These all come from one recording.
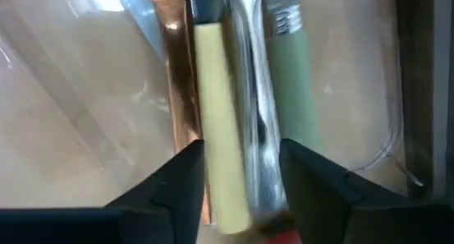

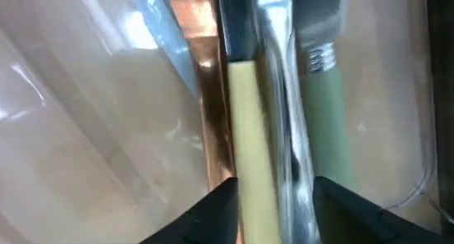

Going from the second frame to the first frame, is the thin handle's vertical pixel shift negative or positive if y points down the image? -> negative
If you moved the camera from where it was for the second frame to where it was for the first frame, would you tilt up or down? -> down
